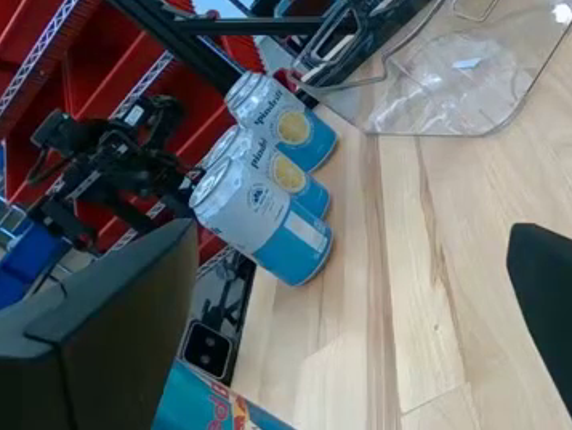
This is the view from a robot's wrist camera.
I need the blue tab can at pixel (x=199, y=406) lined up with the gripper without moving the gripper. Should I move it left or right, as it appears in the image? Right
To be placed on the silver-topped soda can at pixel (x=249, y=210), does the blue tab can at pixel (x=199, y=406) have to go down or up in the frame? Up
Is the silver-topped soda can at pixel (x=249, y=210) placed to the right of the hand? Nope
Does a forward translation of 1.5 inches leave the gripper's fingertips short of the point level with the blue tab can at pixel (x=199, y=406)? Yep
